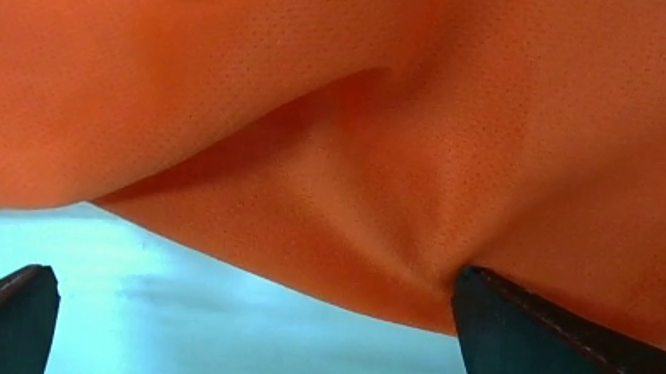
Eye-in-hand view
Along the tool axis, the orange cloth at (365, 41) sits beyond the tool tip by 2 cm.
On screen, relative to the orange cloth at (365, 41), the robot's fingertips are lower.
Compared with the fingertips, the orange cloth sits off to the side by 2 cm right.
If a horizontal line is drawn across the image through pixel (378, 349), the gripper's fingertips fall above it.
